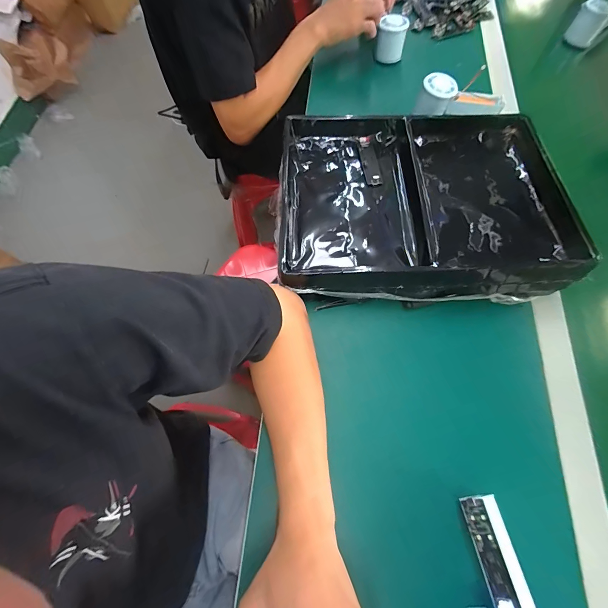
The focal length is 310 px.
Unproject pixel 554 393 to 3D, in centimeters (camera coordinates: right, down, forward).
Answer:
(34.3, 12.2, 42.8)

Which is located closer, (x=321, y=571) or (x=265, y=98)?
(x=321, y=571)

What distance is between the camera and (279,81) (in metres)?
0.55

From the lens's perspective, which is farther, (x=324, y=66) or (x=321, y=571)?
(x=324, y=66)

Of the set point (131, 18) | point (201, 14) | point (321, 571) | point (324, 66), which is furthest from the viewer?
point (131, 18)

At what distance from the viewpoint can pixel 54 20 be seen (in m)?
1.52

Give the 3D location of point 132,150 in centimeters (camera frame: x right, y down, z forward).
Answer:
(-97.3, -87.0, 175.2)

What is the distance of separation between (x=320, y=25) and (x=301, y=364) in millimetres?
592

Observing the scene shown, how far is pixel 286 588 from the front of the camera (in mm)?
273

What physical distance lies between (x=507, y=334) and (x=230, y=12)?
2.213ft

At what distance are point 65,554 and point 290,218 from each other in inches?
15.55

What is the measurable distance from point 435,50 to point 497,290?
55.8 cm

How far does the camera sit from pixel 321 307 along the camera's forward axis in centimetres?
42.6

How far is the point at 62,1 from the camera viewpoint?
1.48 metres

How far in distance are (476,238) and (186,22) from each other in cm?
62.3

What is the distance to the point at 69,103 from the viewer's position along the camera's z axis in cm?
163.6

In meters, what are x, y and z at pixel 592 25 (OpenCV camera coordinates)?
(0.573, -0.553, 0.616)

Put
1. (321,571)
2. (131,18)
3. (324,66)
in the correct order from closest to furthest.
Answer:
(321,571), (324,66), (131,18)

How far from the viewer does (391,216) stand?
0.43 meters

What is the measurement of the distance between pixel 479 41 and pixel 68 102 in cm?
196.2

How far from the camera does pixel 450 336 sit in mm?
410

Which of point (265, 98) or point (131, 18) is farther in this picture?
point (131, 18)

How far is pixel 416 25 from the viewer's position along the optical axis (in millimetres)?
660
